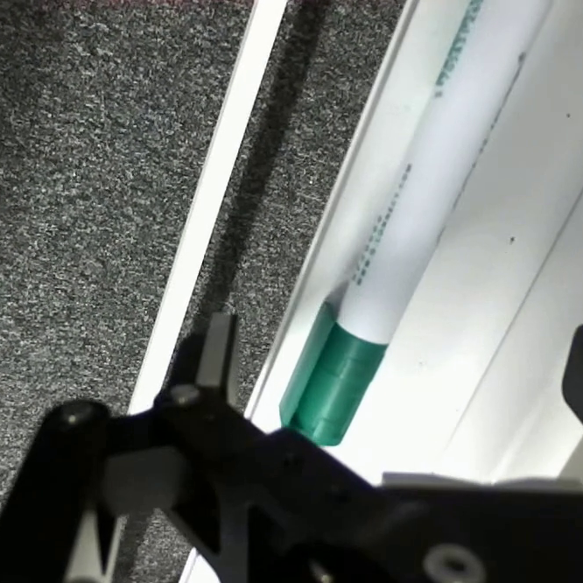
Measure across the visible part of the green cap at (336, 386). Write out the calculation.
True size ≈ 1.6 cm
Edges: (310, 373), (361, 399)
Size in pixels = √((361 - 310)² + (399 - 373)²) = 57 px
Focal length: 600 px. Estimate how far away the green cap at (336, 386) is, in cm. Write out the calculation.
Depth = focal length × true size / size in pixels = 600 × 1.6 / 57 = 16.8 cm
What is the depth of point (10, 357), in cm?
85.3
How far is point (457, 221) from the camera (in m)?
0.17
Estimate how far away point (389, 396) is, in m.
0.19
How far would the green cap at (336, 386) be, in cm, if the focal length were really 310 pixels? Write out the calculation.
Depth = focal length × true size / size in pixels = 310 × 1.6 / 57 = 8.7 cm
